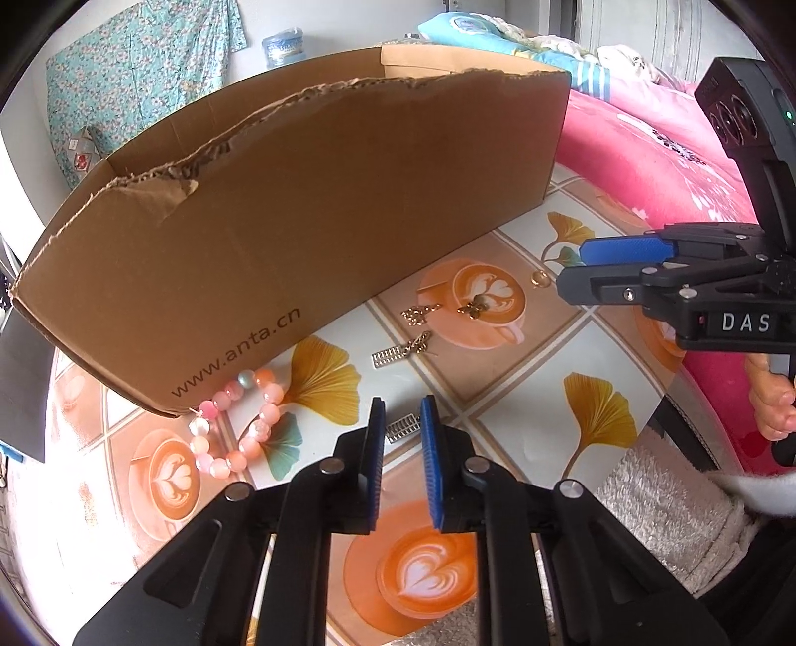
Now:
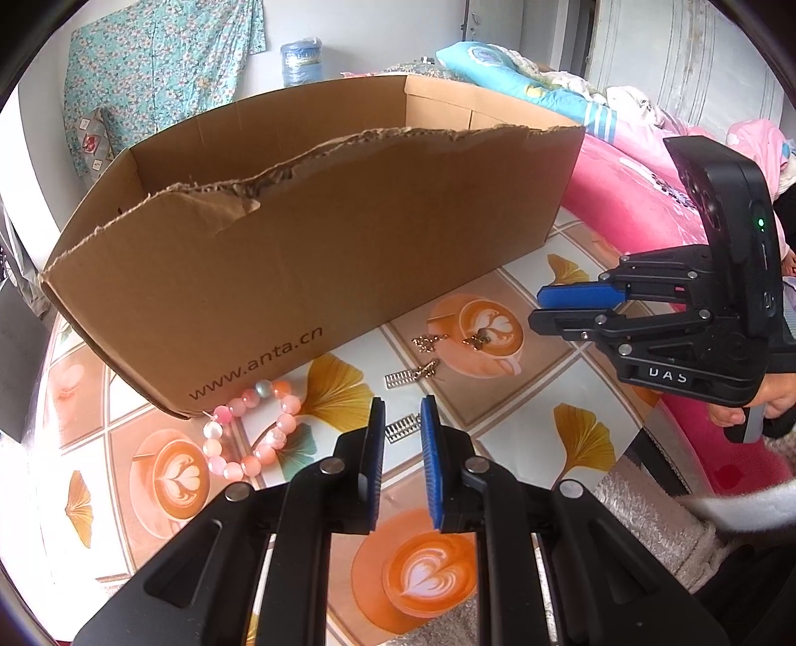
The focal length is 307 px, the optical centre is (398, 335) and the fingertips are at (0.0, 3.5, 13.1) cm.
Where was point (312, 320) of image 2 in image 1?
[287, 302]
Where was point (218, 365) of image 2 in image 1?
[195, 359]
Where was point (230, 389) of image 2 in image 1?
[213, 383]
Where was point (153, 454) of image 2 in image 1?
[148, 456]
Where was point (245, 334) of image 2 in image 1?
[217, 323]
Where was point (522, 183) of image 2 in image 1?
[504, 133]
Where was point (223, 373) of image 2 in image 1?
[202, 367]
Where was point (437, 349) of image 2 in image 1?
[429, 320]
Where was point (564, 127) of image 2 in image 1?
[546, 72]
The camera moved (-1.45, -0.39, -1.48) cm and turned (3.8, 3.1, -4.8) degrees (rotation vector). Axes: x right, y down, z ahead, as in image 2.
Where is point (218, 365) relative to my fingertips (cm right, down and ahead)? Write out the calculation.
Same point in image 1: (195, 359)
Lens distortion: too large to triangulate
Depth ≈ 12.3 cm
Right of the camera ≈ -8.2 cm
Down from the camera ≈ 1.4 cm
From the fingertips = (right, down, depth) − fingertips = (-8.2, 1.4, 12.3) − (0.0, 3.5, 13.1) = (-8.2, -2.1, -0.8) cm
Would closing now pinch that exact spot? no
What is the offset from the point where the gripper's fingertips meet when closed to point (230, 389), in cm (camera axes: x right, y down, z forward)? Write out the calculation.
Same point in image 1: (213, 383)
Lens distortion: too large to triangulate
Depth ≈ 13.9 cm
Right of the camera ≈ -8.6 cm
Down from the camera ≈ 2.8 cm
From the fingertips = (right, down, depth) − fingertips = (-8.6, 2.8, 13.9) − (0.0, 3.5, 13.1) = (-8.6, -0.7, 0.8) cm
Would closing now pinch that exact spot? no
